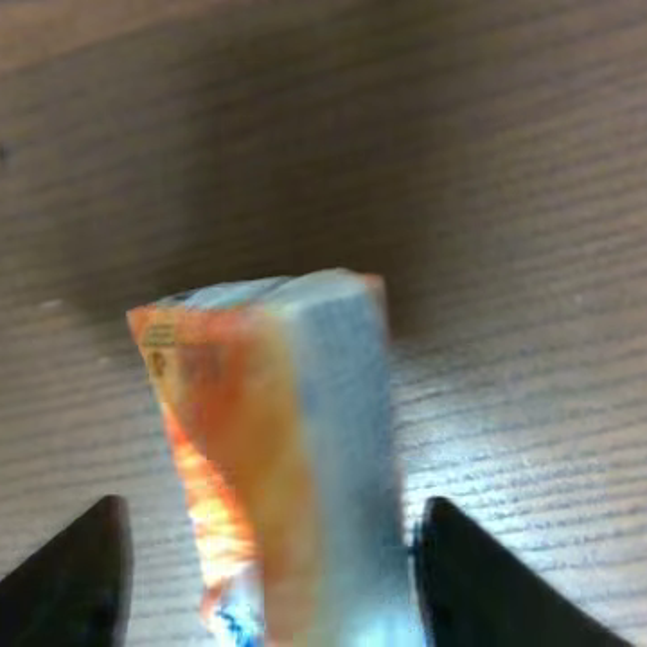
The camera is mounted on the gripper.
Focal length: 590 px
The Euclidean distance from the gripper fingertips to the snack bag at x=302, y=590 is 0.6 in.
